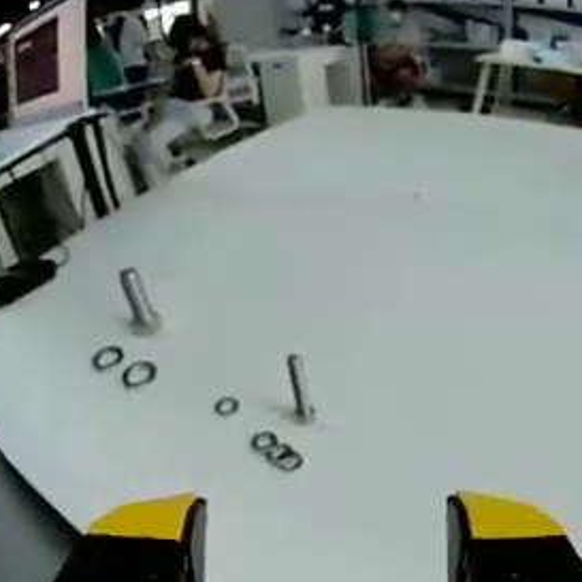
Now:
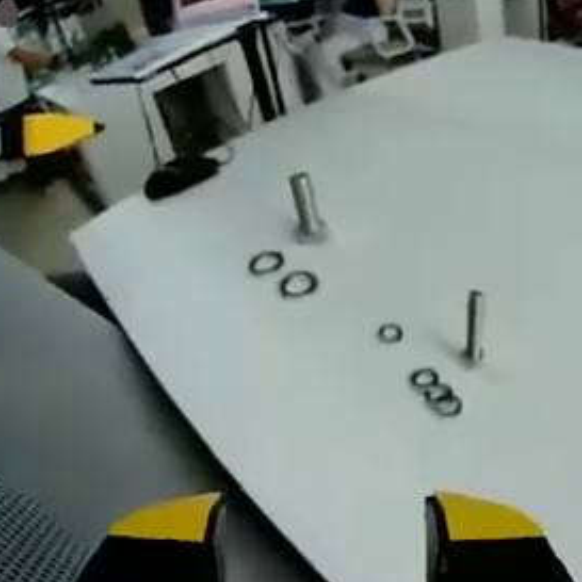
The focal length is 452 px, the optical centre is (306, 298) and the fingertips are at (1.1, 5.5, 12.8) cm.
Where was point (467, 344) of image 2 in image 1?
[297, 404]
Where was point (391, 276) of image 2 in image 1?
[222, 352]
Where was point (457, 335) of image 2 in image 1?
[286, 398]
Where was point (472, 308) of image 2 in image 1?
[292, 371]
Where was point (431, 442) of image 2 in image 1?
[279, 496]
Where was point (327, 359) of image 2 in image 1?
[172, 438]
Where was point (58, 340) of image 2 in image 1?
out of view
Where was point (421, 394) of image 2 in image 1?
[263, 455]
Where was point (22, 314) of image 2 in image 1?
out of view
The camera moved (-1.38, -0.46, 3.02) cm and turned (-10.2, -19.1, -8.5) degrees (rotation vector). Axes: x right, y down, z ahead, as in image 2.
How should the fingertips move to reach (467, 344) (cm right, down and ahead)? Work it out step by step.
Match in image 1: (297, 404)
Lens distortion: too large to triangulate
Depth ≈ 28.3 cm
Right of the camera ≈ 10.6 cm
Down from the camera ≈ 3.0 cm
From the fingertips = (right, down, depth) - fingertips = (10.6, 3.0, 28.3) - (1.1, 5.5, 12.8) = (9.5, -2.5, 15.5) cm
Between the fingers? no
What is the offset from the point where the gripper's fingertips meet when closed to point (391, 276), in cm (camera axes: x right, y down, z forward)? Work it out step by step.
Match in image 1: (222, 352)
Lens distortion: too large to triangulate
Depth ≈ 37.1 cm
Right of the camera = (x - centre x) · depth / focal length = (391 - 306) · 37.1 / 452 = 7.0 cm
Down from the camera = (y - centre y) · depth / focal length = (276 - 298) · 37.1 / 452 = -1.8 cm
From the fingertips = (right, down, depth) - fingertips = (7.0, -1.8, 37.1) - (1.1, 5.5, 12.8) = (5.9, -7.3, 24.3) cm
Between the fingers? no
